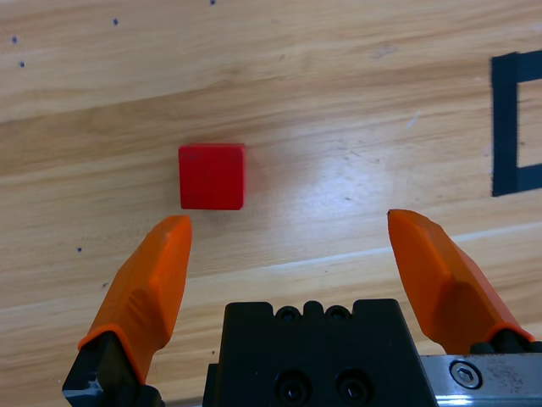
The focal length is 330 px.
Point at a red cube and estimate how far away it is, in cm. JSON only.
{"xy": [212, 175], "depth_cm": 20.8}
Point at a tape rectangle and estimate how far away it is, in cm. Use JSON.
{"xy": [506, 127], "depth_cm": 24.7}
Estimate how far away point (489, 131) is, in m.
0.248
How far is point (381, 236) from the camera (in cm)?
26.4
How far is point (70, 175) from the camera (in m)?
0.245
